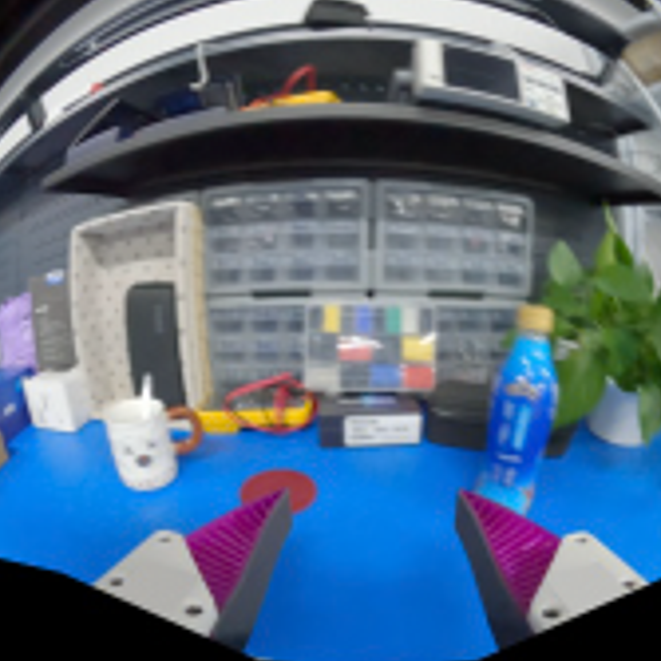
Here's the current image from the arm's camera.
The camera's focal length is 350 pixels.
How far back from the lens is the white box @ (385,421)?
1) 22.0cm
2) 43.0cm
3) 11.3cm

2

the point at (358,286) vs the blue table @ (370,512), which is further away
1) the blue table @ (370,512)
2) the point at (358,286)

2

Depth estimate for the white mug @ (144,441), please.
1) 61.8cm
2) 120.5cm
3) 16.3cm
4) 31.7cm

4

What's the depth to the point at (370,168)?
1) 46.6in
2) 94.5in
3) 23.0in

3

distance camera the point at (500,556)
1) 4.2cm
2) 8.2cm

2

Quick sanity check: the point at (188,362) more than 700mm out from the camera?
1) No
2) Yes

1

